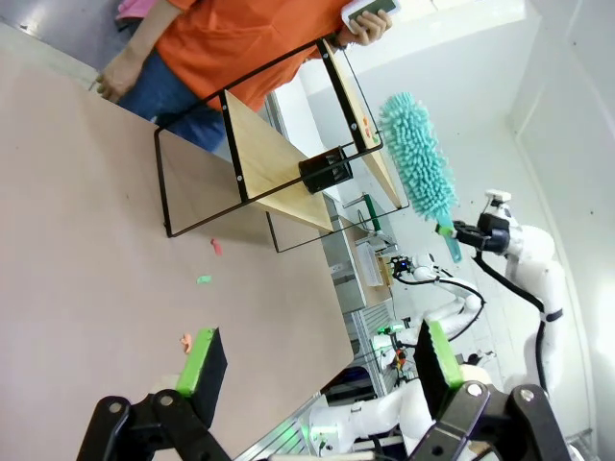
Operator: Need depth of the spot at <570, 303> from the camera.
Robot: 333.9 centimeters
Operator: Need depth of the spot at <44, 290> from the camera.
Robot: 29.4 centimeters
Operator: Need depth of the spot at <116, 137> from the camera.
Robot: 47.4 centimeters
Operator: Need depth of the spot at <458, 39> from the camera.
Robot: 221.0 centimeters
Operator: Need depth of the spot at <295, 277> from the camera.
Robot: 96.3 centimeters
